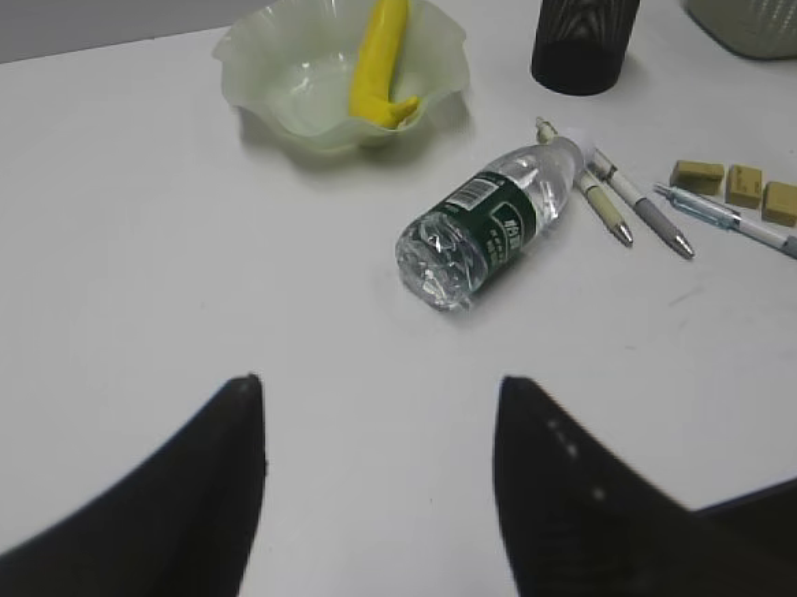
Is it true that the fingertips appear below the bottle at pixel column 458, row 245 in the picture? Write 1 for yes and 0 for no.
1

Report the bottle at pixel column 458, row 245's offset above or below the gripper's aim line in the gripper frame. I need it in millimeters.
71 down

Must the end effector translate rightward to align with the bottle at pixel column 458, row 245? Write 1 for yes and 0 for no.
1

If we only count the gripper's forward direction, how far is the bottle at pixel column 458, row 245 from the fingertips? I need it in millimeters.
282

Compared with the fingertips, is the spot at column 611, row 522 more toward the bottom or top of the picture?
bottom

